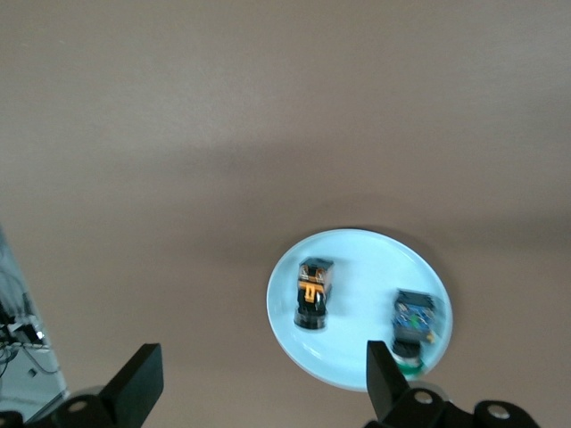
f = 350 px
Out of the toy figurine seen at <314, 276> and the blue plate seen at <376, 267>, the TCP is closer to the toy figurine.
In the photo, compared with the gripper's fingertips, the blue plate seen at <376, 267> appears higher.
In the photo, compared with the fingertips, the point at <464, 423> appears lower.
